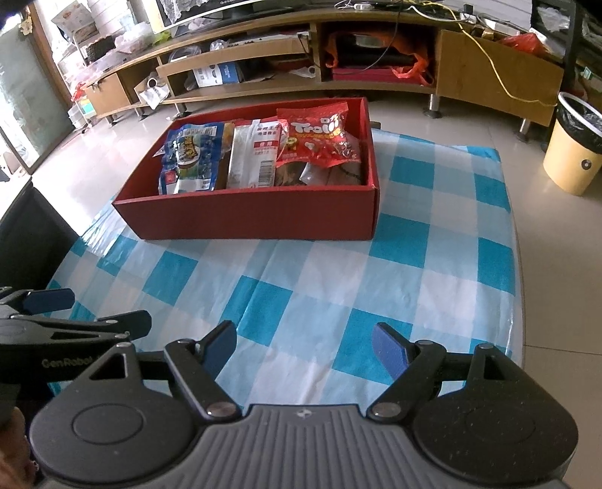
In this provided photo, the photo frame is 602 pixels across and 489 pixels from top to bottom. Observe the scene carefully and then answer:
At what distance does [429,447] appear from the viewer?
0.134ft

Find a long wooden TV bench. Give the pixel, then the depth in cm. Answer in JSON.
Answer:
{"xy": [301, 49], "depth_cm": 71.3}

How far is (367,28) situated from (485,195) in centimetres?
81.2

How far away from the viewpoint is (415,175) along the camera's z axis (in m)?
0.322

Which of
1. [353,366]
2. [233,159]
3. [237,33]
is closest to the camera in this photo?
[353,366]

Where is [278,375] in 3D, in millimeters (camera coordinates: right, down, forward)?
(-20, 95, 219)

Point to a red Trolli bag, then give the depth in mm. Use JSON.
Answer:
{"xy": [320, 135], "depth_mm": 260}

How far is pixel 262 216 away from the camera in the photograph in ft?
0.861

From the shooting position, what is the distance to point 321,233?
0.903 feet

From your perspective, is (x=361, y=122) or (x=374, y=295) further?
(x=361, y=122)

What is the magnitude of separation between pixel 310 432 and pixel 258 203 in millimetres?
220

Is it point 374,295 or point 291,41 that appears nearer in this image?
point 374,295

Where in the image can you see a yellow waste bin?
[576, 151]

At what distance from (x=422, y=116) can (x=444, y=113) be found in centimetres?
10.9

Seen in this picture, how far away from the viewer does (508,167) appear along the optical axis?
0.691 m

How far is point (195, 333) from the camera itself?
24.8 centimetres

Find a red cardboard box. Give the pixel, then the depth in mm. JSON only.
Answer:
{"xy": [248, 214], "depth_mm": 262}

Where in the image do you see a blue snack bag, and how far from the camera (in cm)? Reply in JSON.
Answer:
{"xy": [187, 158], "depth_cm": 26.5}

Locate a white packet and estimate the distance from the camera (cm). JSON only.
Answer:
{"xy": [251, 151], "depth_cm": 28.6}

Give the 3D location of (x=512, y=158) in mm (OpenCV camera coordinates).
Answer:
(710, -350, 711)

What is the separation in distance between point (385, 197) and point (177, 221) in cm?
23.4

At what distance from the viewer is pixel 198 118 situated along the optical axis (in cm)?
36.0

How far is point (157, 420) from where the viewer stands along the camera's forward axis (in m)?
0.047
